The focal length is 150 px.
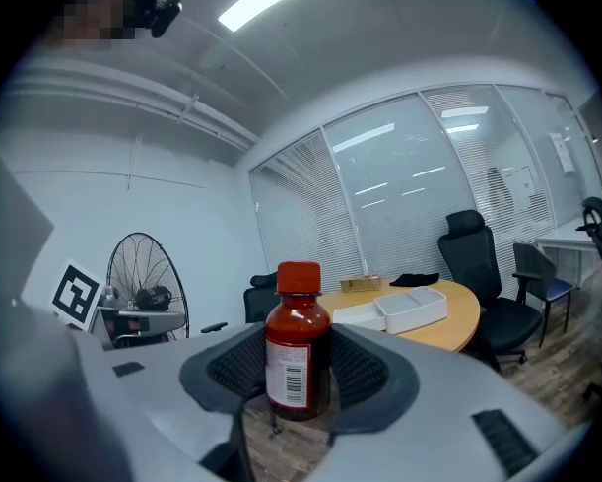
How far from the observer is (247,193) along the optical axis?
5.898ft

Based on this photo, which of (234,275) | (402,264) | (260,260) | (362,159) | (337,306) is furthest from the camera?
(260,260)

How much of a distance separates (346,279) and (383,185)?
0.832 meters

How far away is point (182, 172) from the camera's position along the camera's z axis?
1.241 m

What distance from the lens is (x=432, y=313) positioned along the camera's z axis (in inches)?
15.48

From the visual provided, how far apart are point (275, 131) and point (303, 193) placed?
0.925 m

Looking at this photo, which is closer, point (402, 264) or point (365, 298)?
point (365, 298)

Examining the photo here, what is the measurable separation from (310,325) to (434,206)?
1.375 meters

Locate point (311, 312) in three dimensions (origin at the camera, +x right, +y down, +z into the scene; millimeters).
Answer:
(7, 48, 94)

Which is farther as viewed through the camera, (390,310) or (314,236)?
(314,236)

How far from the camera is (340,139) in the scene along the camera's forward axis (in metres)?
1.268

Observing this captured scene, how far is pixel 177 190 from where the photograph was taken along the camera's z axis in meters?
1.170

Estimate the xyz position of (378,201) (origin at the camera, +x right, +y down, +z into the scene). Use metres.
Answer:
(0.647, -0.332, 1.143)

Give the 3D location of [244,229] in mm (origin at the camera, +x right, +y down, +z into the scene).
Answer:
(-673, -144, 1724)

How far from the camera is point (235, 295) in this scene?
1371 millimetres

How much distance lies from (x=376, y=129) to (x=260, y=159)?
1.321m

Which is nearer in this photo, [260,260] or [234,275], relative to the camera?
[234,275]

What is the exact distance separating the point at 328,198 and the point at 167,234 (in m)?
1.469

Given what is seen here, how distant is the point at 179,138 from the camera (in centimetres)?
125.7

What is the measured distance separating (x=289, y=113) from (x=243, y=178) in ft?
3.251

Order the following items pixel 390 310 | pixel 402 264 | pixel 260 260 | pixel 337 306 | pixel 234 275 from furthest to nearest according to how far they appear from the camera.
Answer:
pixel 260 260
pixel 234 275
pixel 402 264
pixel 337 306
pixel 390 310

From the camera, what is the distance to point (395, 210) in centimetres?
108.1

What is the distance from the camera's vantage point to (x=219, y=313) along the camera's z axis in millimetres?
1178
